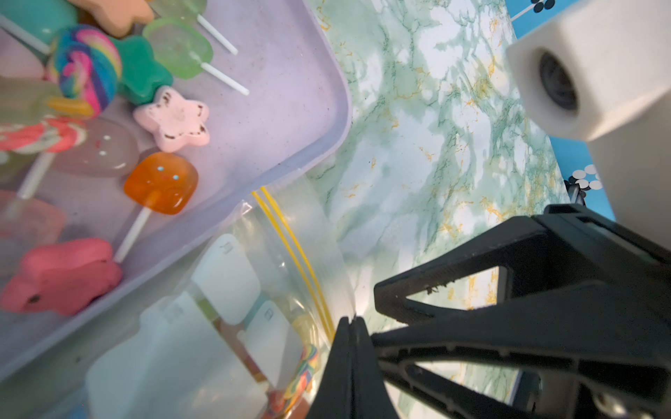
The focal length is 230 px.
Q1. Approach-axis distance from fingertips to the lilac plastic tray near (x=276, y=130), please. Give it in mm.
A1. That'd be 66 millimetres.

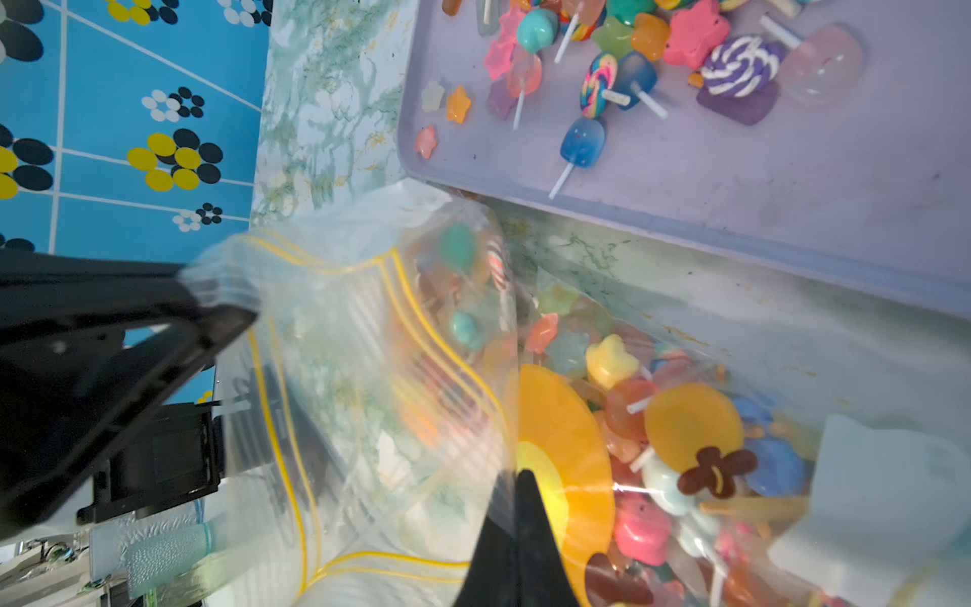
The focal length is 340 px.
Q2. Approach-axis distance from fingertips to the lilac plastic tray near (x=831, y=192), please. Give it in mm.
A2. That'd be 63 millimetres.

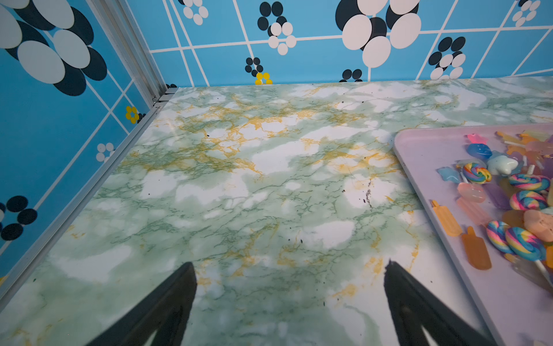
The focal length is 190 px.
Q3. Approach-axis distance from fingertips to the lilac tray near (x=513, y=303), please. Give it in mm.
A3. That'd be 24 millimetres.

